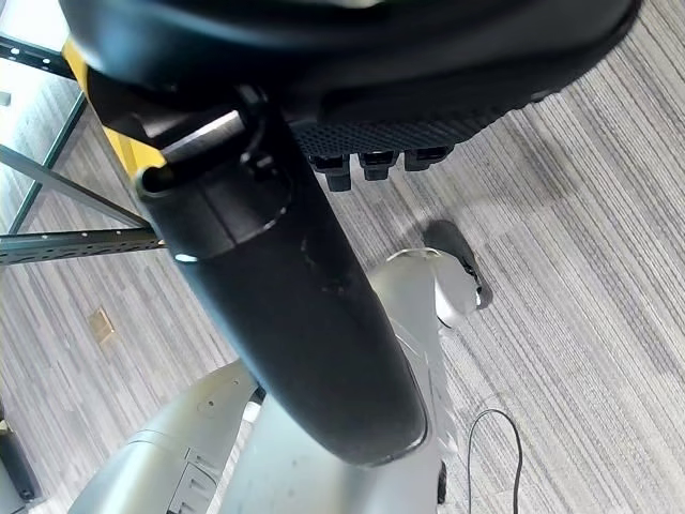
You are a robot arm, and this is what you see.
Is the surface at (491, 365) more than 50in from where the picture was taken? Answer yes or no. No.
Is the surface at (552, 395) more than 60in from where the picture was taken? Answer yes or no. No.
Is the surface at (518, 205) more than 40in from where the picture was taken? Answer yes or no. No.
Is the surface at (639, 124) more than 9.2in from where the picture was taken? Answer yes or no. Yes.
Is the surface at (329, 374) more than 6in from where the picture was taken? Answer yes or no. No.
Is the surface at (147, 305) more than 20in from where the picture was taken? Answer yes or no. Yes.
